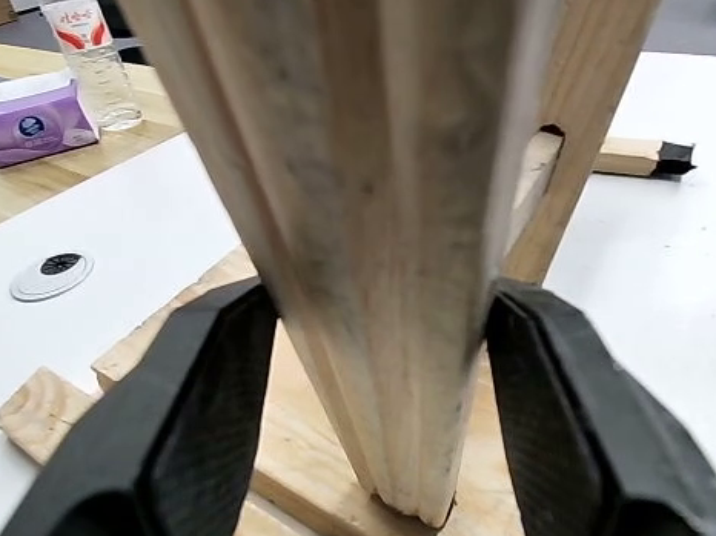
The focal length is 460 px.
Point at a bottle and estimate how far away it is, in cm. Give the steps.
Position in the image: (69, 8)
Edges: (58, 40), (103, 20)
Apparent size = sqrt((103 - 58)**2 + (40 - 20)**2) = 49 px
Actual size ~ 5.5 cm
Distance from the camera = focal length * actual size / apparent size = 460 * 5.5 / 49 = 51.6 cm
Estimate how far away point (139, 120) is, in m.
0.583
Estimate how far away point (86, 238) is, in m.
0.358
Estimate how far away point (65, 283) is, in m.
0.321
